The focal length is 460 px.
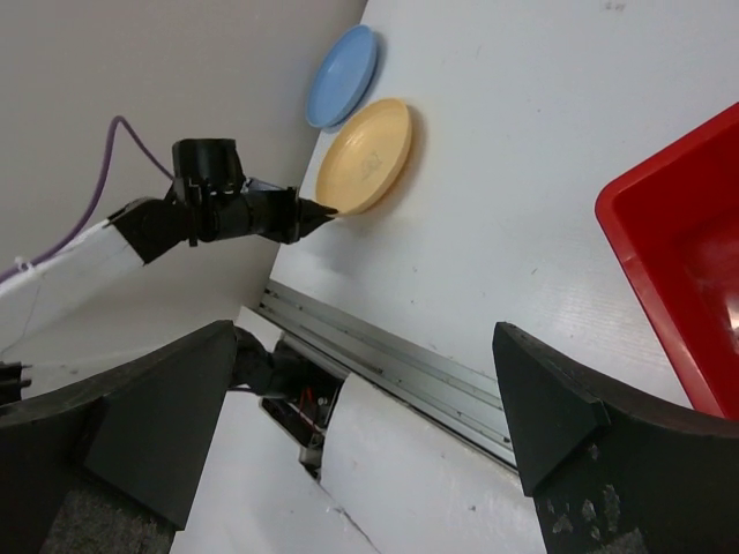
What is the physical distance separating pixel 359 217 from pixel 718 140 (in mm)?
475

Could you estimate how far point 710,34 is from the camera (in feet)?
1.187

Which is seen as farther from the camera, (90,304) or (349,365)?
(90,304)

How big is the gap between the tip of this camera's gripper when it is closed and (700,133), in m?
0.257

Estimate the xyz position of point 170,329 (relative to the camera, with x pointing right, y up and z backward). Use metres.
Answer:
(-0.386, -0.103, -0.832)

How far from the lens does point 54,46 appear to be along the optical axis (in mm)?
677

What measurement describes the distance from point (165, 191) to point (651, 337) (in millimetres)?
761

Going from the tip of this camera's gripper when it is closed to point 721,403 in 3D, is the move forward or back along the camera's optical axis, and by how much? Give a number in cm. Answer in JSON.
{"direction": "forward", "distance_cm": 9.5}

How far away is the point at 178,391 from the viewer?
0.108 m

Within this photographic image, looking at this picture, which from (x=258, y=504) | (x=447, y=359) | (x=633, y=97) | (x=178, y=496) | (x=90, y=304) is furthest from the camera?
(x=90, y=304)

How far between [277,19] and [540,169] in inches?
25.89

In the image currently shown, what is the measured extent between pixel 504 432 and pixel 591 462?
1.169 ft

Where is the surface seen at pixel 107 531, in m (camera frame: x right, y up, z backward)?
(-0.050, -0.047, -0.082)

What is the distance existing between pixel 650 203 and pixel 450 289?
0.233 meters

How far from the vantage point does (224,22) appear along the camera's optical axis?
0.804 m

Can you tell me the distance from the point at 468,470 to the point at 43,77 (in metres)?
0.799

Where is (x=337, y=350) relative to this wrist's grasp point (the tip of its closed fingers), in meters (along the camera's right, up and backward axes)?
(-0.053, -0.089, -0.490)

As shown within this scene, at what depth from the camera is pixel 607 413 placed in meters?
0.076

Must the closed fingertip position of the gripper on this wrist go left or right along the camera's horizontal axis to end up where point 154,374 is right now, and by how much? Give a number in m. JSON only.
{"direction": "left", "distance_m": 0.043}

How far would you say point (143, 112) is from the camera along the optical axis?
756mm

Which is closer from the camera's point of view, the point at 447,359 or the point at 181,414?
the point at 181,414

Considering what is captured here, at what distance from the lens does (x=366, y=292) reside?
61.8cm

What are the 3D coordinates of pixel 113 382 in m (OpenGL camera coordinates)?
(-0.053, -0.022, -0.090)

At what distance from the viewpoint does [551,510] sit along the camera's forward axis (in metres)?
0.099

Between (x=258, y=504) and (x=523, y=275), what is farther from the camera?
(x=258, y=504)

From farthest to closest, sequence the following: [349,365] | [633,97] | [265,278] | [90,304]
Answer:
[265,278]
[90,304]
[349,365]
[633,97]

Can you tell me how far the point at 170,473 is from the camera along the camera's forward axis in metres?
0.104
